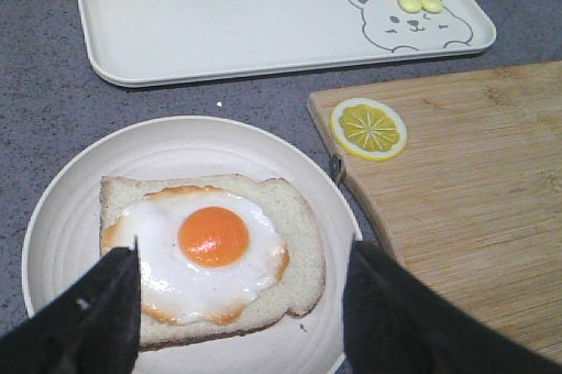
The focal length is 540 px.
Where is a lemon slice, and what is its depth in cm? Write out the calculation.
Location: (367, 128)
Edges: (331, 116), (405, 141)
Size in the image = √((405 - 331)² + (141 - 116)²) = 78 px
Actual size ≈ 5.8 cm
Depth = focal length · actual size / size in the image = 540 · 5.8 / 78 = 40.2 cm
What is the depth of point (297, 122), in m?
0.42
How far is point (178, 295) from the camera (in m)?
0.30
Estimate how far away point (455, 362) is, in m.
0.07
